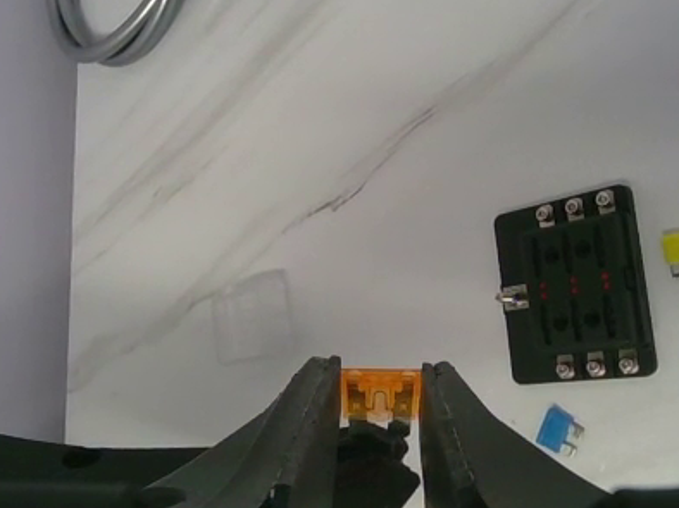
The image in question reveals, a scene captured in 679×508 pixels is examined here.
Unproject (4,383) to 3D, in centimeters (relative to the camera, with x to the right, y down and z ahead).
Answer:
(-32.3, 12.6, 67.2)

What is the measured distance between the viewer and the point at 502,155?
342mm

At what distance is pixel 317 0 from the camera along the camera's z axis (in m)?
0.450

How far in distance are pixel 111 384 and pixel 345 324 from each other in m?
0.320

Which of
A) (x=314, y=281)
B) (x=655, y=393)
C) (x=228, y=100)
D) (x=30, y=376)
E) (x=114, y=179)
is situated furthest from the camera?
(x=30, y=376)

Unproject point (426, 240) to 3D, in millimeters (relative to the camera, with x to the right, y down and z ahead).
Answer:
(49, -7, 375)

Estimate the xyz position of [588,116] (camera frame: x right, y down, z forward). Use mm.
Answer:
(116, -64, 309)

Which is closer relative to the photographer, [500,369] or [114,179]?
[500,369]

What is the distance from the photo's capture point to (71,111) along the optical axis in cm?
72.6

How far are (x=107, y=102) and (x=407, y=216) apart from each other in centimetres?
39.2

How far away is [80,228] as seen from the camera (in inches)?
27.40

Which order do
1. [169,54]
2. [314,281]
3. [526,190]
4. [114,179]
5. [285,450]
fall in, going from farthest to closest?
[114,179], [169,54], [314,281], [526,190], [285,450]

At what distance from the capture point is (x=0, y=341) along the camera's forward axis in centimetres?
67.0

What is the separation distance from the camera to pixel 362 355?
406mm

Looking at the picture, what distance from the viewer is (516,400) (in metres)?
0.329

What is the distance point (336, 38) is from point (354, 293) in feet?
0.528

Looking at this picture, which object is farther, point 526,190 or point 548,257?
point 526,190

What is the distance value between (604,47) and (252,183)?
26.4 cm

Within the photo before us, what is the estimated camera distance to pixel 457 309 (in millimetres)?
357

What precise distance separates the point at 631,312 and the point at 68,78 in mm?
634

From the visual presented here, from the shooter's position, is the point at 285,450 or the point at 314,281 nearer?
the point at 285,450

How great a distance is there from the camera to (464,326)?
0.354 metres

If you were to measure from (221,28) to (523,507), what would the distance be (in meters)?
0.511
